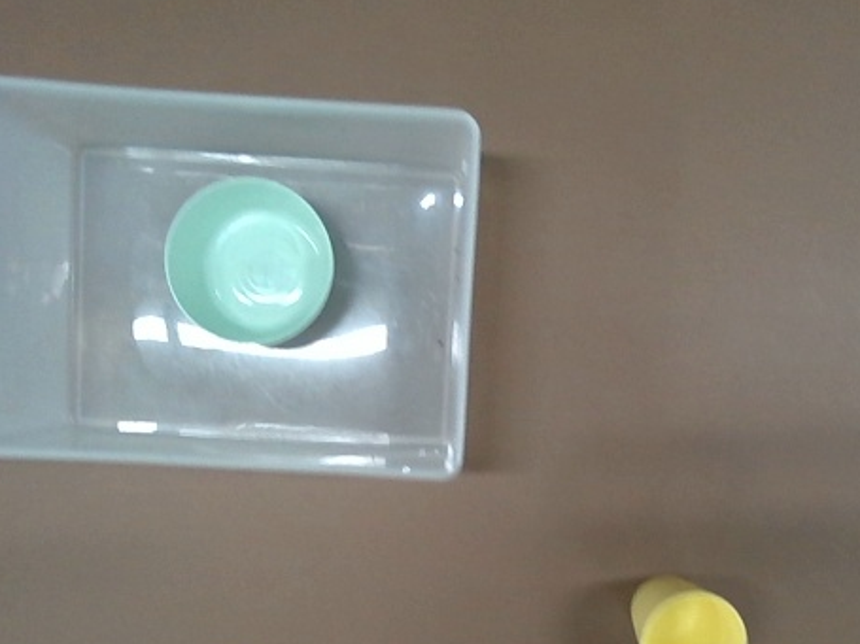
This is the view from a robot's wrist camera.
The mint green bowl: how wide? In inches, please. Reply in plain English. The width of the mint green bowl is 5.0 inches.
